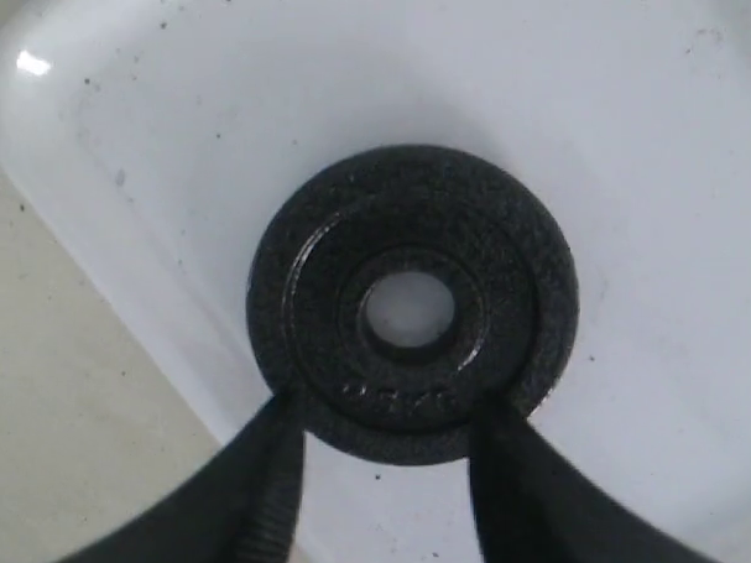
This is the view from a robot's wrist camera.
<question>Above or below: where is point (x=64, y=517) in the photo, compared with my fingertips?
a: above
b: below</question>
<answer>b</answer>
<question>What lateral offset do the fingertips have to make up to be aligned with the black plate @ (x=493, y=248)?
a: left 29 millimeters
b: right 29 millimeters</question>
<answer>b</answer>
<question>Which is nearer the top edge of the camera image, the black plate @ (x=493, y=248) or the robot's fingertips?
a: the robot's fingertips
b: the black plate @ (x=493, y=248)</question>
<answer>b</answer>
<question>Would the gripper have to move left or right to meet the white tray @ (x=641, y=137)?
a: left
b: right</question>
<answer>b</answer>
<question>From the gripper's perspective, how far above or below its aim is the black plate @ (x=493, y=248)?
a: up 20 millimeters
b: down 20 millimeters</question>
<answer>a</answer>
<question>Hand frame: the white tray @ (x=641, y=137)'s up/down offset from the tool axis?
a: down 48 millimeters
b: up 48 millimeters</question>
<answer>b</answer>
